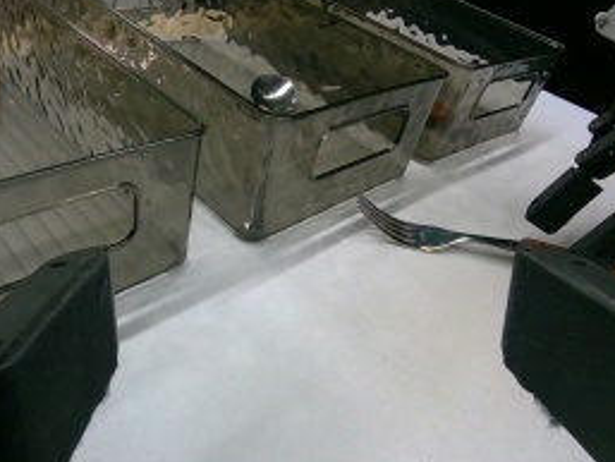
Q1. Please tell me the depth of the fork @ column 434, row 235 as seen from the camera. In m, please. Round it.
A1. Approximately 0.31m

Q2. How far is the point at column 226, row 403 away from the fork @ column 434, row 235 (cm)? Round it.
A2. Approximately 17cm

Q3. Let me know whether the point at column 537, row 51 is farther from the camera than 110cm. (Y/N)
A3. N

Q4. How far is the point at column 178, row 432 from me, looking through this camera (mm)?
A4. Approximately 189mm

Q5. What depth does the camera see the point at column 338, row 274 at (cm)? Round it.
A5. Approximately 28cm

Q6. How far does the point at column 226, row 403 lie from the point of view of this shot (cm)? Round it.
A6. Approximately 20cm

